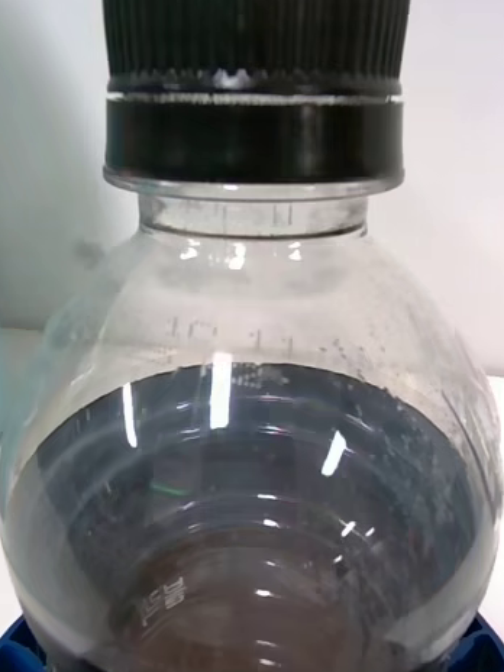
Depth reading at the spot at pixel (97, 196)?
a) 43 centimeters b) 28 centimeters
b)
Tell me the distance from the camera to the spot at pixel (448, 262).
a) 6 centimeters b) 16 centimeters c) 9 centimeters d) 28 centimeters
d)
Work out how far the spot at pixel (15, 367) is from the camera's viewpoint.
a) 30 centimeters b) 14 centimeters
a)
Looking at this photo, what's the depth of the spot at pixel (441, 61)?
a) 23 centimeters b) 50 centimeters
a)
